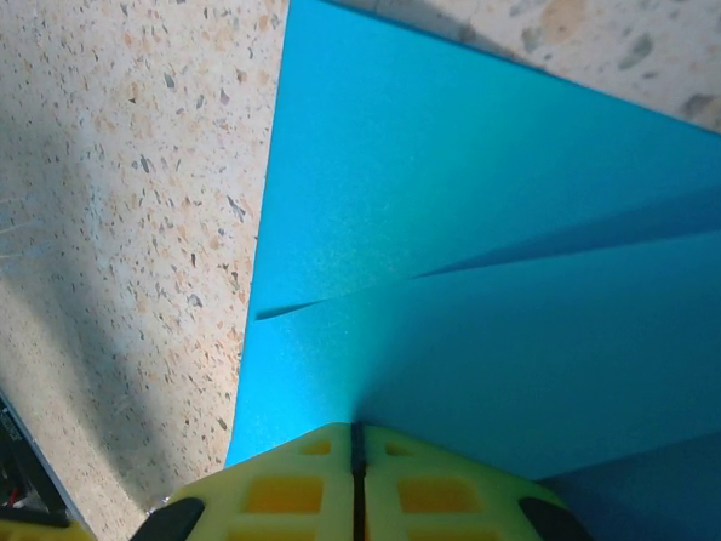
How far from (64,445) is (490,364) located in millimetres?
307

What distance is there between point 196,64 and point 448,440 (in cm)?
8.8

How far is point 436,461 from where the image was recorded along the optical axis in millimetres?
72

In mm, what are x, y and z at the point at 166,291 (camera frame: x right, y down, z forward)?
(-56, 6, 136)

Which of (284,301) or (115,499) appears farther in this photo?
(115,499)

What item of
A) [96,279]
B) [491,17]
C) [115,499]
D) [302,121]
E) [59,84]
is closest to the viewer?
[491,17]

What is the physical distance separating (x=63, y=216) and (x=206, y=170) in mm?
106

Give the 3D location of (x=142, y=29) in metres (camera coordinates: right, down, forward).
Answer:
(-0.051, -0.056, 0.109)

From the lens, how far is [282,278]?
94 mm

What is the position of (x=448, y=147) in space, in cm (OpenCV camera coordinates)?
(1.2, -1.7, 6.4)

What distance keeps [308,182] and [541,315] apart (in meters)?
0.044

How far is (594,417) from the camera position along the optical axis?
6.0 cm

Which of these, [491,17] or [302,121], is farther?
[302,121]

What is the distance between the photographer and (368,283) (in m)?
0.079

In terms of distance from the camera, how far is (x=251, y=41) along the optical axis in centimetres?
8.6

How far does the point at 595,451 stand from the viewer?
0.061 meters

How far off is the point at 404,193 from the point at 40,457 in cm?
40.3

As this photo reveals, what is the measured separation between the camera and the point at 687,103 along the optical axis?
0.047 m

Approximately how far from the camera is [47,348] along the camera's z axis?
0.814 feet

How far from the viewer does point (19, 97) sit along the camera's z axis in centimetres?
17.6

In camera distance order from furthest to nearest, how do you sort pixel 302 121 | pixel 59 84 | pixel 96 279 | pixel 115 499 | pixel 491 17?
pixel 115 499
pixel 96 279
pixel 59 84
pixel 302 121
pixel 491 17

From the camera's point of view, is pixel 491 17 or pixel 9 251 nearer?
pixel 491 17
